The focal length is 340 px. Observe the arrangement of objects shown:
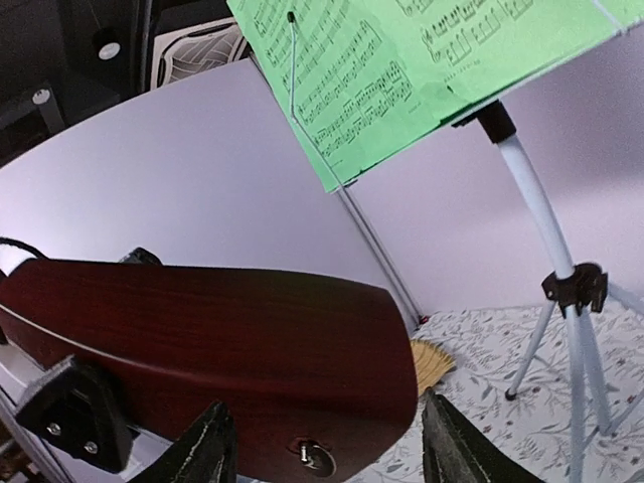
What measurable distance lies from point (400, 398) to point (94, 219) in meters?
0.763

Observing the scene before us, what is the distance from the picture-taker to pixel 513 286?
0.688 metres

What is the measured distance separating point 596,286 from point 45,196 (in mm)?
946

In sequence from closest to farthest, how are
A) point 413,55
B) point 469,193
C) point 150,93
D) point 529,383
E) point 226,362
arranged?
point 226,362
point 413,55
point 529,383
point 469,193
point 150,93

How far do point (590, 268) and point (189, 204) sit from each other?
766mm

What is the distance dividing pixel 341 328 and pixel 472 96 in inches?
6.39

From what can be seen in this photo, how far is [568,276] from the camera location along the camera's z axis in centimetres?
24.5

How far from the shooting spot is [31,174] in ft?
1.914

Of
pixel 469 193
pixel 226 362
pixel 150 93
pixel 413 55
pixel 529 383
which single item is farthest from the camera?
pixel 150 93

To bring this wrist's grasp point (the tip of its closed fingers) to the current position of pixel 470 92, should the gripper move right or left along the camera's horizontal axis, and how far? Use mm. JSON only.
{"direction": "right", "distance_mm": 92}

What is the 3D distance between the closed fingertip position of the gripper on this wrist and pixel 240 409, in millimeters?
41

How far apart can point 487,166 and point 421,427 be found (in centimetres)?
51.6

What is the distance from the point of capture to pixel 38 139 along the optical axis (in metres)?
2.150

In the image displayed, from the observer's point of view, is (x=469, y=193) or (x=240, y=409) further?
(x=469, y=193)

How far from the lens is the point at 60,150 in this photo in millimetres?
627

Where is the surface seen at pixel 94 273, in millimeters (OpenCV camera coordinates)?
(-110, 16, 139)

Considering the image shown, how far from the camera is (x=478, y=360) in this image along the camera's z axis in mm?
629

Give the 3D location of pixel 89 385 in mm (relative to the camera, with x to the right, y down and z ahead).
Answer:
(-91, 57, 104)

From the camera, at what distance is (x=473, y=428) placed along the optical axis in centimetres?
7.0

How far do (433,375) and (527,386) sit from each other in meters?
0.211

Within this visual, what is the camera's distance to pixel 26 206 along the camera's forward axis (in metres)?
0.570

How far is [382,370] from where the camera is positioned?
0.126m

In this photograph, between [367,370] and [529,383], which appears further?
[529,383]

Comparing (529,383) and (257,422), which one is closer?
(257,422)

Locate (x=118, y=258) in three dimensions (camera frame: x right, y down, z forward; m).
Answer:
(-0.452, 0.042, 0.664)

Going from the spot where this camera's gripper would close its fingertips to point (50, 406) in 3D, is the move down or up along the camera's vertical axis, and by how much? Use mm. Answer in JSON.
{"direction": "down", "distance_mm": 31}

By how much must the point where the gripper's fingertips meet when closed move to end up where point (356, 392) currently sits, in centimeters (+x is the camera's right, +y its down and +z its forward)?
(1.1, 0.5, 2.5)
